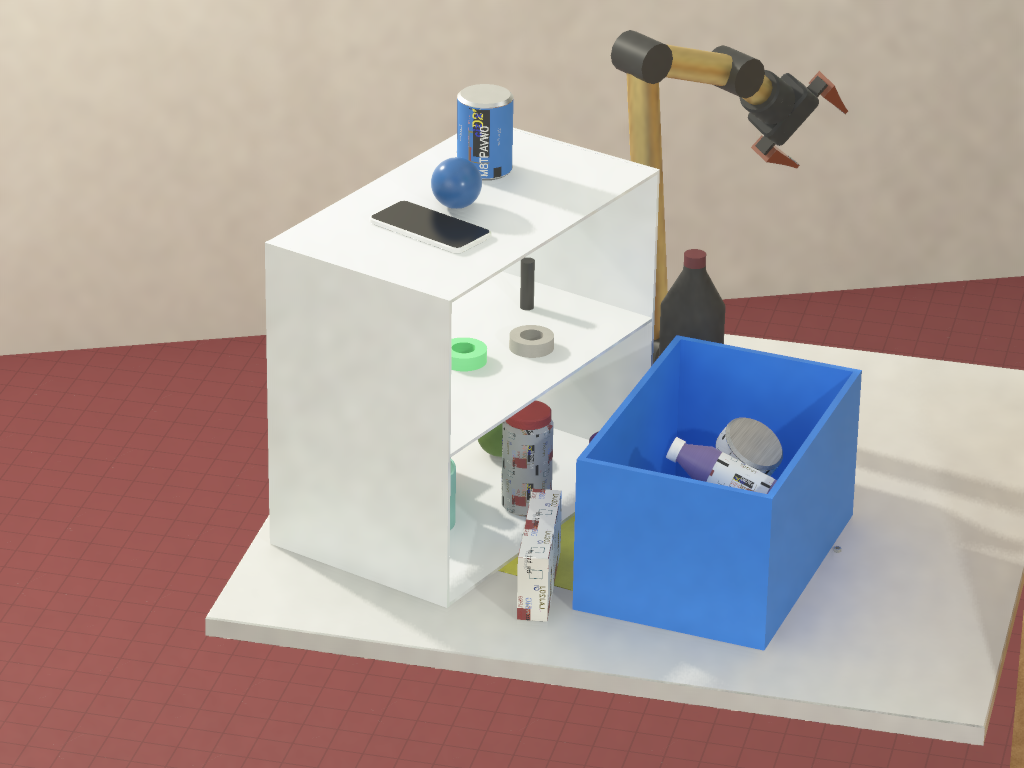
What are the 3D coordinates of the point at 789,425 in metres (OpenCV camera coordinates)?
(0.372, 0.056, 5.141)

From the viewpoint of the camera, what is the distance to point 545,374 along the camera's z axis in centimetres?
504.3

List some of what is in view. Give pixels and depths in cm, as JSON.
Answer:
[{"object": "can", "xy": [486, 129], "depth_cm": 502.2}]

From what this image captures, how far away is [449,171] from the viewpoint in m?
4.942

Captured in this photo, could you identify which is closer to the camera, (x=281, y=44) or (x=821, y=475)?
(x=821, y=475)

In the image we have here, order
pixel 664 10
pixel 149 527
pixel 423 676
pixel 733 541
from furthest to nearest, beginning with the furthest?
pixel 664 10 > pixel 149 527 > pixel 423 676 > pixel 733 541

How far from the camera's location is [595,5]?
7289 millimetres

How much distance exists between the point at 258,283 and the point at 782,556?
2.719 metres

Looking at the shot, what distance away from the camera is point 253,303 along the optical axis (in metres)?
7.432

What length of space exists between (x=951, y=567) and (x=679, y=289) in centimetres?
52.5

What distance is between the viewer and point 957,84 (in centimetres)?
752.3

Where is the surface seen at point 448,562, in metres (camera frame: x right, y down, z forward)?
(-0.081, 0.229, 4.914)

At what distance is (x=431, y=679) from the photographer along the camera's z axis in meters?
6.353

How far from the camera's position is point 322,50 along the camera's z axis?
23.684 feet

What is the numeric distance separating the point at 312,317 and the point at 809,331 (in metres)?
2.763

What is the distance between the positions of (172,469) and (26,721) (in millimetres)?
871

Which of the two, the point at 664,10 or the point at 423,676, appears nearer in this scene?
the point at 423,676

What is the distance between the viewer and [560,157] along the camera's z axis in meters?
5.130
